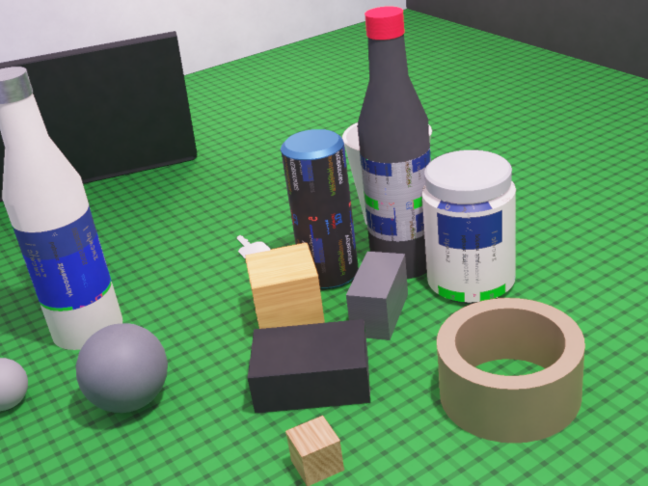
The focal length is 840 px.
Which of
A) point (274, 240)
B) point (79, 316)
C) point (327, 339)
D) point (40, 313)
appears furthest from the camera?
point (274, 240)

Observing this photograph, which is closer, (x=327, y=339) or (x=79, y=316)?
(x=327, y=339)

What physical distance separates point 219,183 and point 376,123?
321 millimetres

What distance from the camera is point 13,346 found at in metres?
0.730

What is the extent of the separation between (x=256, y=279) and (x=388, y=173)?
0.139 m

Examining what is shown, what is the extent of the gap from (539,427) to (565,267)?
21.4cm

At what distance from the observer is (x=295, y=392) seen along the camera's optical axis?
61.0cm

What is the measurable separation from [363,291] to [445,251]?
0.076 meters

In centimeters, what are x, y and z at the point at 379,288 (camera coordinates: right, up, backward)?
(4.4, -3.6, -66.6)

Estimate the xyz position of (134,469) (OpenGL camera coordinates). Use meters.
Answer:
(-0.131, -0.156, -0.588)

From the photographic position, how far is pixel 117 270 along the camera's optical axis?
81.8cm

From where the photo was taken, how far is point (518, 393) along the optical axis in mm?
541

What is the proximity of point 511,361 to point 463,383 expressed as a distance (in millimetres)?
93

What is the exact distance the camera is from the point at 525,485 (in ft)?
1.745

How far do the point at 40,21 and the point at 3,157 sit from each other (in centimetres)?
30.6

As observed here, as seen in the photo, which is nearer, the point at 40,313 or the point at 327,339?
the point at 327,339

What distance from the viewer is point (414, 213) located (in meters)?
0.715

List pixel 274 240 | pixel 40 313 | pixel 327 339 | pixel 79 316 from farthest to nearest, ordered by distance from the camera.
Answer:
1. pixel 274 240
2. pixel 40 313
3. pixel 79 316
4. pixel 327 339

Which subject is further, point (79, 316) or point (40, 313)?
point (40, 313)

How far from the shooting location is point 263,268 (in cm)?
69.0

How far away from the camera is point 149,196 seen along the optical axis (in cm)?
94.8

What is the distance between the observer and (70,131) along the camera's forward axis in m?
0.919

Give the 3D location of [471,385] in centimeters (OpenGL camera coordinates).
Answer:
(9.7, -9.4, -55.3)
